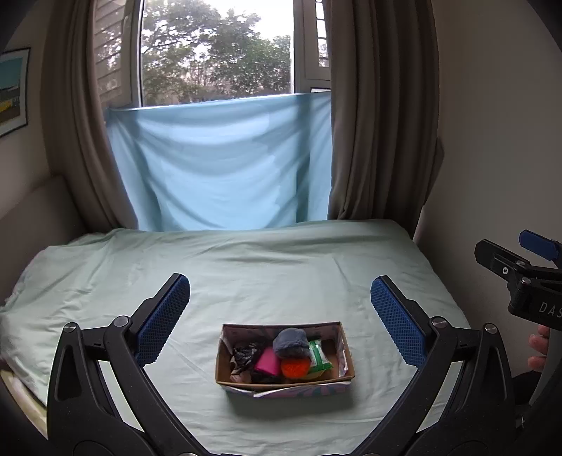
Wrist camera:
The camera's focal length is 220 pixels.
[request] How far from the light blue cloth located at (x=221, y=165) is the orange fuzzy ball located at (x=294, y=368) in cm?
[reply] 94.2
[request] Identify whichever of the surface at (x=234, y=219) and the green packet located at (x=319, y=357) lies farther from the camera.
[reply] surface at (x=234, y=219)
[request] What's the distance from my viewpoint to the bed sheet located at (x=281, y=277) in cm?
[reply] 75.5
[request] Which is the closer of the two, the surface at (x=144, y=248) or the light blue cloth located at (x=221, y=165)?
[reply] surface at (x=144, y=248)
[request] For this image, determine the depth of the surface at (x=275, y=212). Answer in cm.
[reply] 123.6
